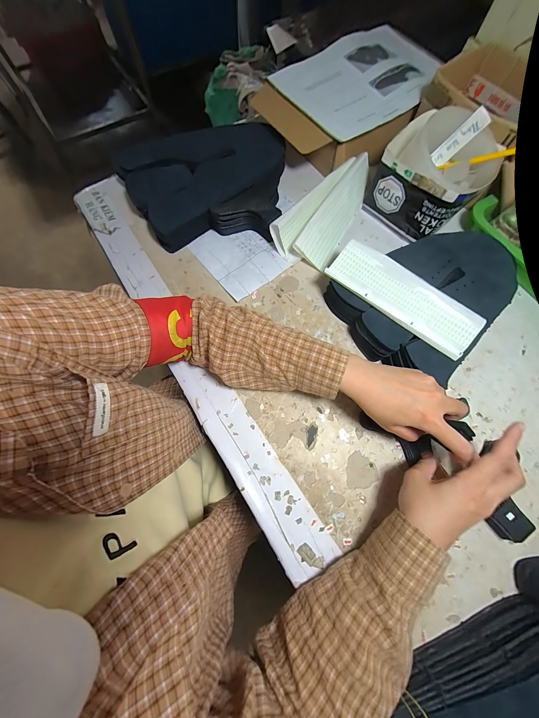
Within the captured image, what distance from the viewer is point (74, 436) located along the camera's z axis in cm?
17.5

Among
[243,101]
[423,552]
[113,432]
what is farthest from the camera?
[243,101]

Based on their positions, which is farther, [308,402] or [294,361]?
[308,402]

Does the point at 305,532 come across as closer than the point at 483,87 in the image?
Yes

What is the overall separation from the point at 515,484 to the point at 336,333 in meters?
0.252

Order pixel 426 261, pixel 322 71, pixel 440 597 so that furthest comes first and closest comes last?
1. pixel 322 71
2. pixel 426 261
3. pixel 440 597

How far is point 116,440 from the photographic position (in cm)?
19.7

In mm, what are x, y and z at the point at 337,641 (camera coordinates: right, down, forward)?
(61, 255, 226)

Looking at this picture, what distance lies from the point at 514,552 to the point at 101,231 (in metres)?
0.751

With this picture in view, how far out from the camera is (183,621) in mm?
184

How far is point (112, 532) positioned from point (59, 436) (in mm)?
83

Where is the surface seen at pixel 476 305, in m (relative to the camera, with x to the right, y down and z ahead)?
(0.287, -0.075, 0.347)

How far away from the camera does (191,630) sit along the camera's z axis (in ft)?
0.609

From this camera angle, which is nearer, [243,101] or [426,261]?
[426,261]

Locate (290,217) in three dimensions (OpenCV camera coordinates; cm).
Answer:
(3.3, -22.0, 39.1)

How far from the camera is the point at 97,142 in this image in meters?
1.838

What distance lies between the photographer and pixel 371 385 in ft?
0.867

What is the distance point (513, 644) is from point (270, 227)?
55.2 centimetres

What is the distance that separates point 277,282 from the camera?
0.409m

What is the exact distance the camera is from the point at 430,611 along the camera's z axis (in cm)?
27.5

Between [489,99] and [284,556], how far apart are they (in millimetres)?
812

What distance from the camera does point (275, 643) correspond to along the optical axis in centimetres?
25.9

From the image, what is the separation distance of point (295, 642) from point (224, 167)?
65.4 centimetres
